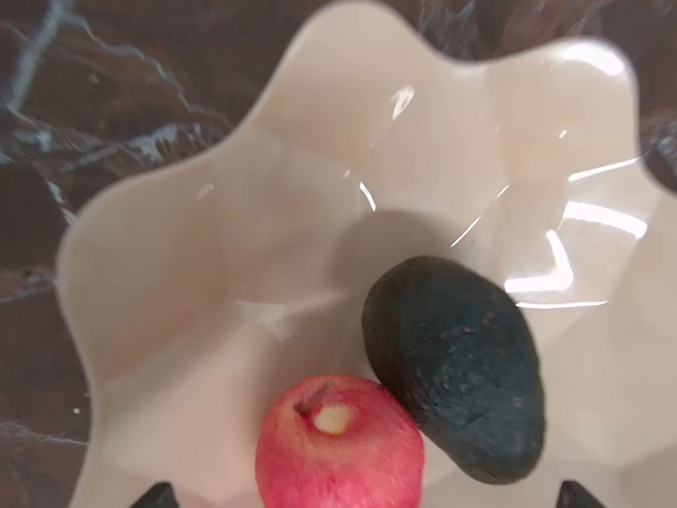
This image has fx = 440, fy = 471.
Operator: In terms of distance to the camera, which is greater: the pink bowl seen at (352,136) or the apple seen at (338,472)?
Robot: pink bowl
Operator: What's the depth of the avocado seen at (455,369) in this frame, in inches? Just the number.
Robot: 5.7
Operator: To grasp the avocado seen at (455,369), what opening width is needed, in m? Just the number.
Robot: 0.051
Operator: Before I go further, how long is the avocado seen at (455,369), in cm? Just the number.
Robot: 8.4
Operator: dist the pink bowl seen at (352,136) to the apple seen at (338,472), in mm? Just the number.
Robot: 107
